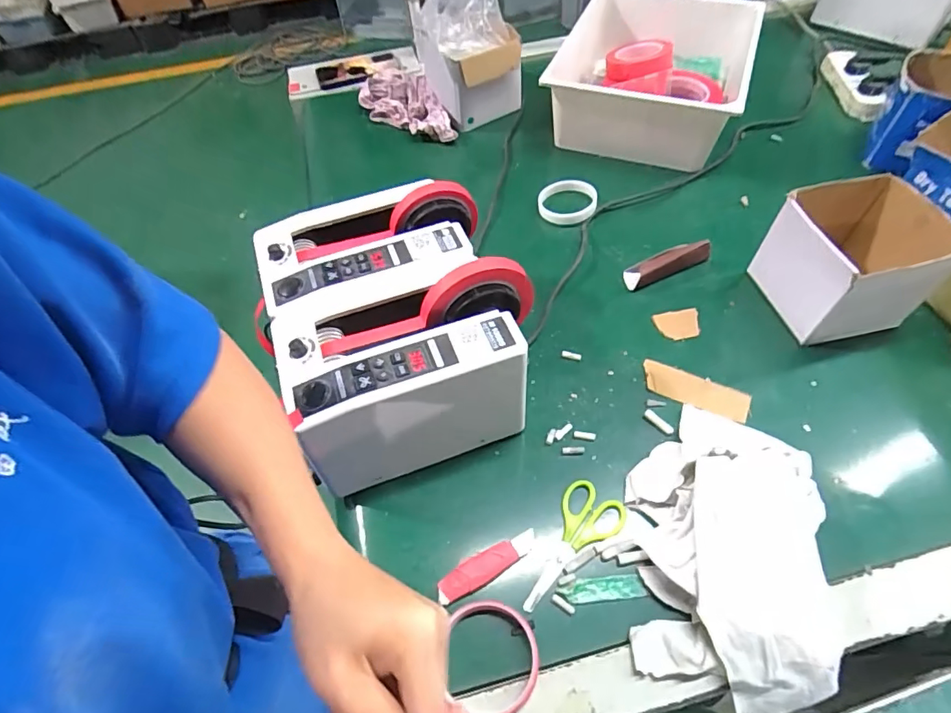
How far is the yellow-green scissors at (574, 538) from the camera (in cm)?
47.5
